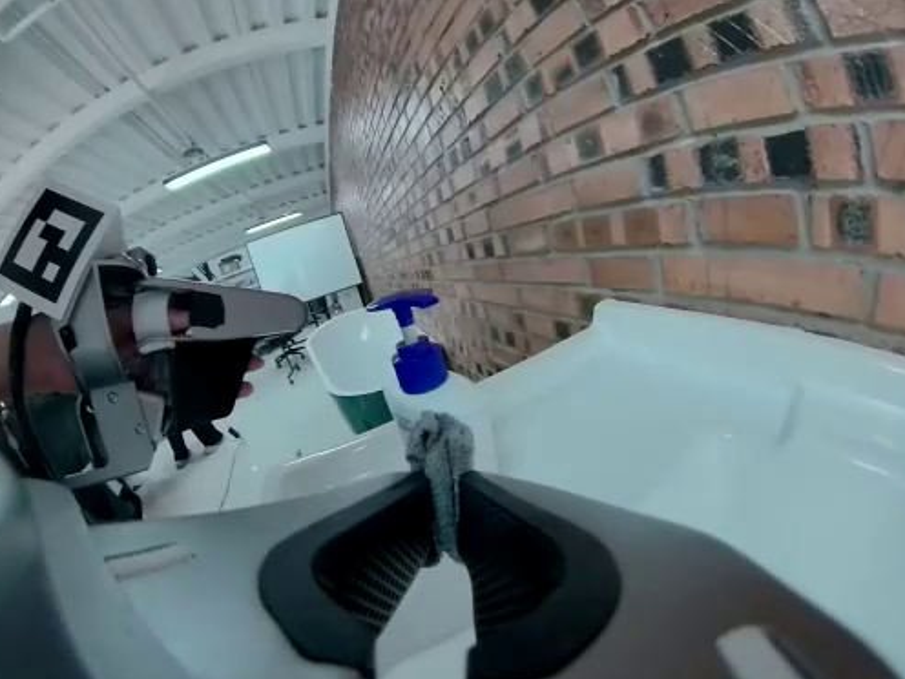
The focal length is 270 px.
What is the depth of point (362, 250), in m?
2.487
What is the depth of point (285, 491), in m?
0.231
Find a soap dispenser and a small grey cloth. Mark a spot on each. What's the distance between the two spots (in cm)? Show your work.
Soap dispenser: at (420, 387), depth ≈ 14.8 cm
Small grey cloth: at (440, 449), depth ≈ 10.1 cm
Gap across the image ≈ 2.1 cm
Depth gap = 14.8 − 10.1 = 4.7 cm
Total distance = √(gap across the image² + depth gap²) = √(2.1² + 4.7²) = 5.1 cm
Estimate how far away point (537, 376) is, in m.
0.324
